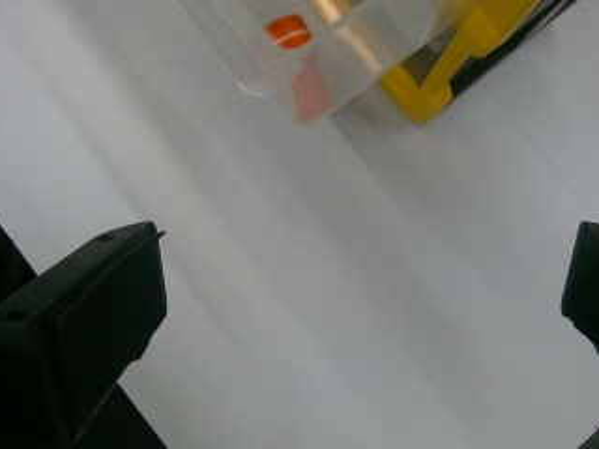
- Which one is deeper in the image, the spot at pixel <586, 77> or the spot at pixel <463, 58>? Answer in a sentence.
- Of the spot at pixel <463, 58> and the spot at pixel <586, 77>, the one sitting further away is the spot at pixel <586, 77>.
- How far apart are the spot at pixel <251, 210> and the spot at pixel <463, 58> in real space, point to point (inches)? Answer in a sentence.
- The distance from the spot at pixel <251, 210> to the spot at pixel <463, 58> is 6.7 inches.
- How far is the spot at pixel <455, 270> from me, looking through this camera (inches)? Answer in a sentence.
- Seen from the camera, the spot at pixel <455, 270> lies at a depth of 11.6 inches.
